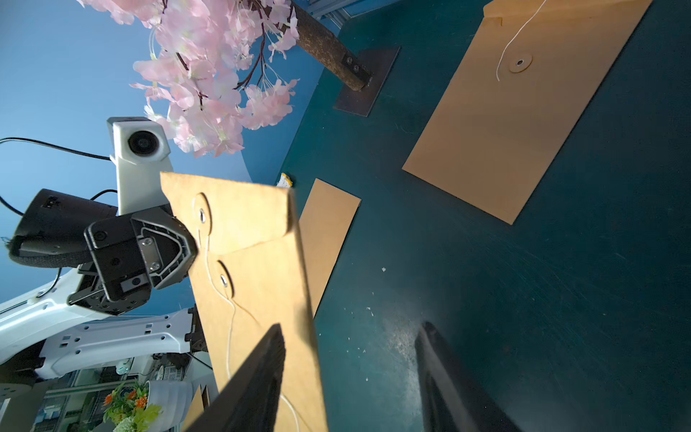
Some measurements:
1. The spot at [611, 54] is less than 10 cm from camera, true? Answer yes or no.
No.
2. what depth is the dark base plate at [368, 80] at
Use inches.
Approx. 20.8 in.
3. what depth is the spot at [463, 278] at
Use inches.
Approx. 11.2 in.
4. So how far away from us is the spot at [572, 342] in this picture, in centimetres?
Approx. 20.8 cm.
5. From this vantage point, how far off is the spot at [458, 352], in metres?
Approx. 0.268 m.
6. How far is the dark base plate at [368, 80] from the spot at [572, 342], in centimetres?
Approx. 50.4 cm.
